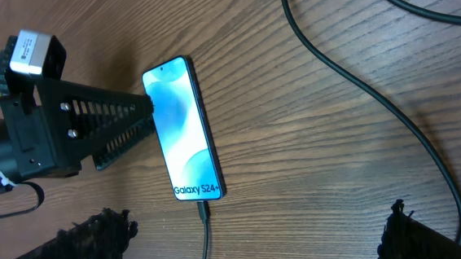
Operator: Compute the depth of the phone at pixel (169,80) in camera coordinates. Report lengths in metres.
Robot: 0.287
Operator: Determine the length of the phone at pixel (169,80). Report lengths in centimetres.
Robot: 15.6
